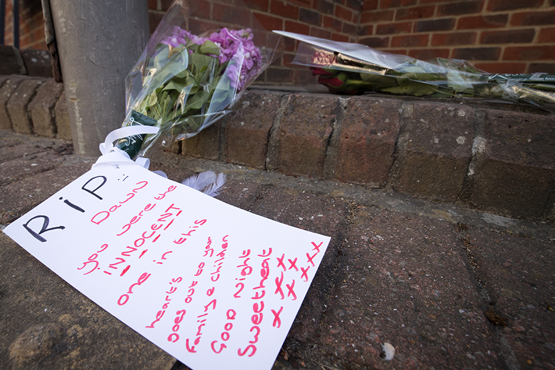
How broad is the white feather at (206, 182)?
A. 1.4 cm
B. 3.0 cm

B

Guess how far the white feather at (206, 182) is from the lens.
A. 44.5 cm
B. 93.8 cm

A

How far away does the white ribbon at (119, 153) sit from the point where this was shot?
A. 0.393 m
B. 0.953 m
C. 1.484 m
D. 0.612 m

A

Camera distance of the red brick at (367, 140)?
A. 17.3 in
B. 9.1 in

A

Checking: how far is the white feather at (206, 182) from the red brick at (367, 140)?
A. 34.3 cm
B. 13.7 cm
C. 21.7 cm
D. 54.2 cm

C

